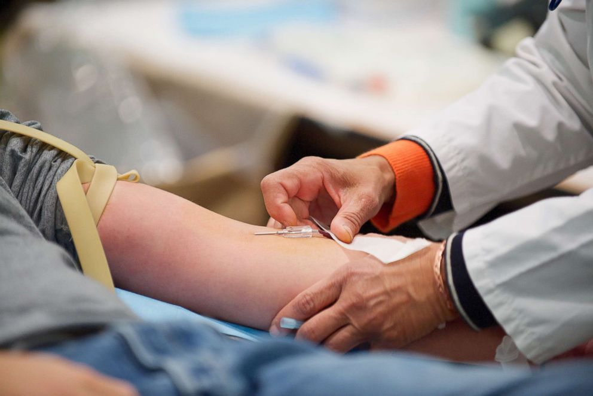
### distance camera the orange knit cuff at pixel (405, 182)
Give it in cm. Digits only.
97.4

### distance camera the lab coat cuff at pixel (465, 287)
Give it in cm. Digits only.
78.8

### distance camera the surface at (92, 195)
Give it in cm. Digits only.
84.0

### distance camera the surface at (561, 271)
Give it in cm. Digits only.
78.4

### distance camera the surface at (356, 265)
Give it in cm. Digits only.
82.3

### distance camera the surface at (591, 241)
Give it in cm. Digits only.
77.8

